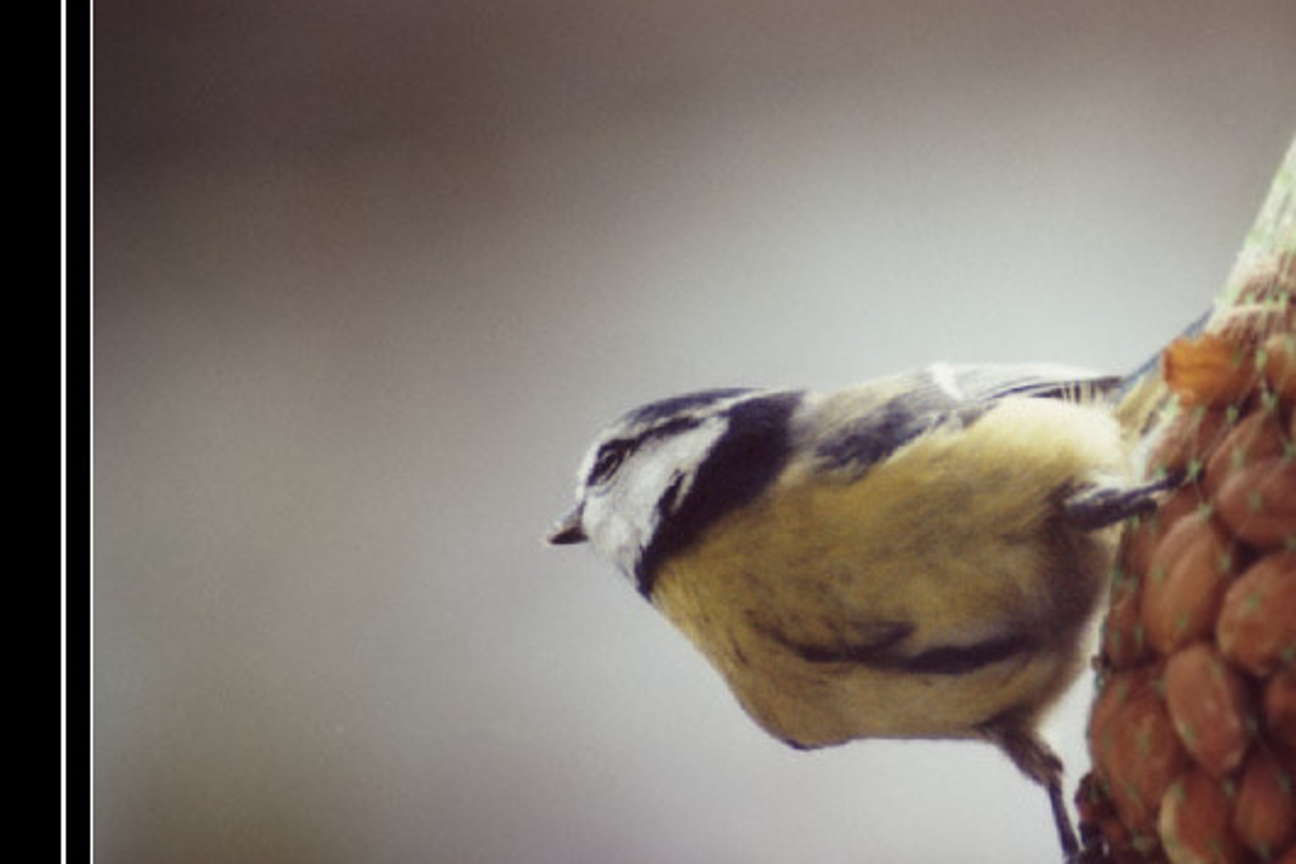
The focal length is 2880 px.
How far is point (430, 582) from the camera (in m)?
0.425
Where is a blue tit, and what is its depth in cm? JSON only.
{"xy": [887, 552], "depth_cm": 33.7}
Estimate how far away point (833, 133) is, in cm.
41.5
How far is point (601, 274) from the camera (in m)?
0.422
